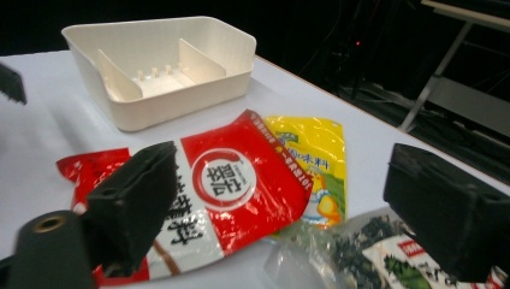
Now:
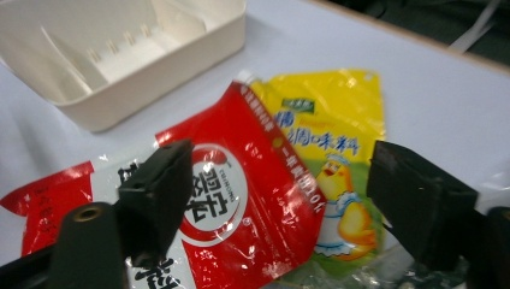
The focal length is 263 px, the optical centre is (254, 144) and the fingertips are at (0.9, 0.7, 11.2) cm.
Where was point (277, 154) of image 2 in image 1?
[278, 157]
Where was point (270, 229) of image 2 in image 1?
[273, 201]
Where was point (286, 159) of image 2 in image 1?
[285, 159]
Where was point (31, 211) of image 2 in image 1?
[83, 172]
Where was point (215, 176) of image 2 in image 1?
[230, 169]
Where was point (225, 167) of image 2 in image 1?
[238, 164]
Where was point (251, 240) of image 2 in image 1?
[259, 207]
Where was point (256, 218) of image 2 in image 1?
[263, 195]
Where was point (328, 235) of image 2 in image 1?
[311, 211]
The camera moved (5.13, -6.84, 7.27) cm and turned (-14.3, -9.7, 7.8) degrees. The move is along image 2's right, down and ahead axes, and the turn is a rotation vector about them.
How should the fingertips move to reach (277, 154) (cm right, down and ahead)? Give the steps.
Match in image 1: (278, 157)
Lens distortion: small
With the camera's turn undone = (278, 157) rotated by (14.3, 9.7, -7.8) degrees = (322, 83)
Parallax in y = 83 - 154 = -71 px
Pixels from centre = 83 - 144 = -61 px
Depth = (focal length × move down - pixels from centre × move ahead) / parallax = (263 × (-6.84) - (-61) × 7.27) / (-71) = (-1798.92 - (-443.47)) / (-71) = -1355.45 / (-71) = 19.1 cm
Right of the camera = (x - centre x) × depth / focal length = (277 - 254) × 19.1 / 263 = 1.7 cm
Down from the camera = (y - centre y) × depth / focal length = (154 - 144) × 19.1 / 263 = 0.7 cm
From the fingertips = (right, down, depth) - fingertips = (1.7, 0.7, 19.1) - (0.9, 0.7, 11.2) = (0.8, 0.0, 7.9) cm
Between the fingers? no
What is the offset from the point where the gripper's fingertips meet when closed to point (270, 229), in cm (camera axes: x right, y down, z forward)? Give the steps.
Match in image 1: (273, 201)
Lens distortion: small
With the camera's turn undone = (273, 201) rotated by (14.3, 9.7, -7.8) degrees = (321, 129)
Parallax in y = 129 - 229 = -100 px
Pixels from centre = 129 - 144 = -15 px
Depth = (focal length × move down - pixels from centre × move ahead) / parallax = (263 × (-6.84) - (-15) × 7.27) / (-100) = (-1798.92 - (-109.05)) / (-100) = -1689.87 / (-100) = 16.9 cm
Right of the camera = (x - centre x) × depth / focal length = (270 - 254) × 16.9 / 263 = 1.0 cm
Down from the camera = (y - centre y) × depth / focal length = (229 - 144) × 16.9 / 263 = 5.5 cm
From the fingertips = (right, down, depth) - fingertips = (1.0, 5.5, 16.9) - (0.9, 0.7, 11.2) = (0.1, 4.8, 5.7) cm
Between the fingers? no
